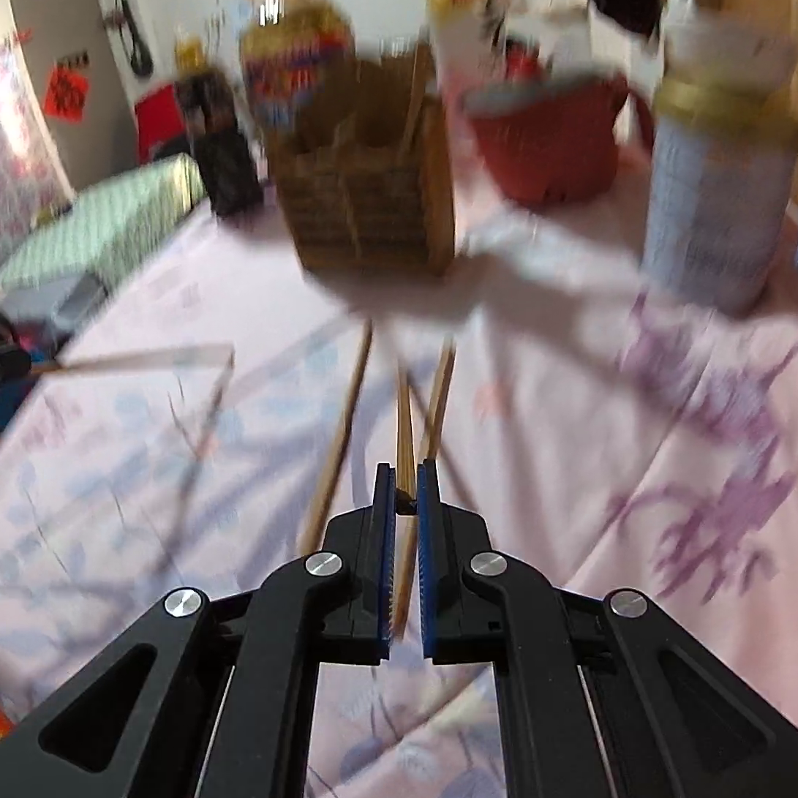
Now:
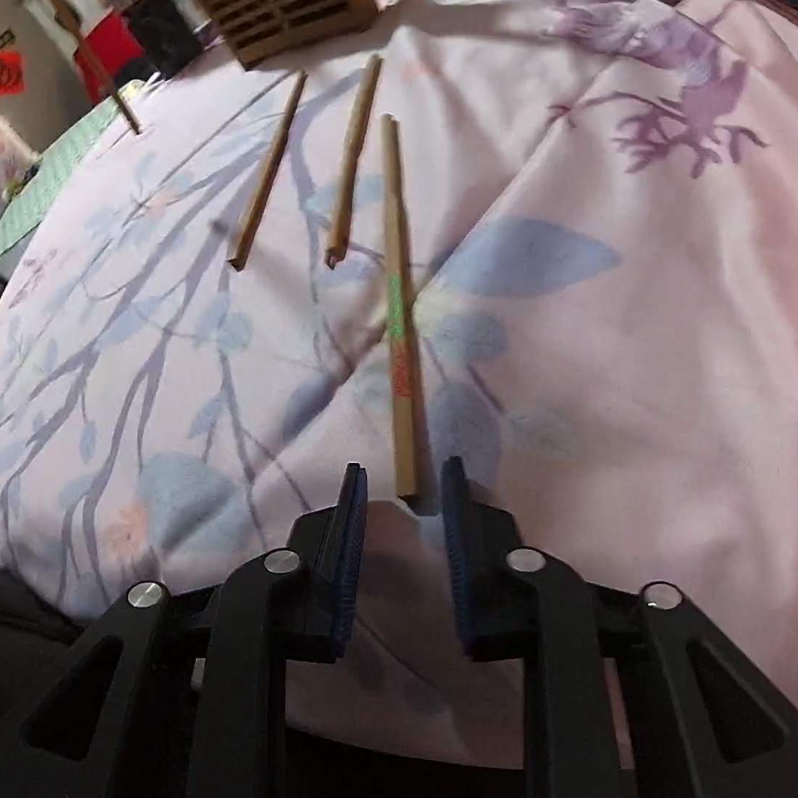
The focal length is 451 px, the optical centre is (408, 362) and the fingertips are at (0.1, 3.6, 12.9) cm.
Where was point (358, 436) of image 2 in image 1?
[404, 797]
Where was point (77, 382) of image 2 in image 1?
[112, 619]
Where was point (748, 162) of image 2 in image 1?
[753, 593]
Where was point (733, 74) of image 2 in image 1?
[777, 485]
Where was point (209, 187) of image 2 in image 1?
[261, 461]
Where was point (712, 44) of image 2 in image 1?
[770, 439]
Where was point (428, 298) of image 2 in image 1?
[467, 703]
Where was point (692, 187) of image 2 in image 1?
[698, 613]
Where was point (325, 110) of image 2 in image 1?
[391, 412]
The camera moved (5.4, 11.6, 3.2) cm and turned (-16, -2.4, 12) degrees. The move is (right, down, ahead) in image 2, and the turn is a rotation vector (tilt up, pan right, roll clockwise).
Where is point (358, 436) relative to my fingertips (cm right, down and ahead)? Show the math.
Same point in image 1: (404, 797)
Lens distortion: too large to triangulate
Estimated depth ~ 14.1 cm
Right of the camera = (x - centre x) * depth / focal length = (358 - 408) * 14.1 / 451 = -1.6 cm
Down from the camera = (y - centre y) * depth / focal length = (436 - 362) * 14.1 / 451 = 2.3 cm
Offset = (right, down, depth) - fingertips = (-1.6, 2.3, 14.1) - (0.1, 3.6, 12.9) = (-1.7, -1.3, 1.2) cm
Between the fingers? maybe
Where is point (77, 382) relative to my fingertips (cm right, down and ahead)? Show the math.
Same point in image 1: (112, 619)
Lens distortion: too large to triangulate
Estimated depth ~ 21.2 cm
Right of the camera ~ -19.3 cm
Down from the camera ~ 1.2 cm
Offset = (right, down, depth) - fingertips = (-19.3, 1.2, 21.2) - (0.1, 3.6, 12.9) = (-19.4, -2.4, 8.3) cm
Between the fingers? no
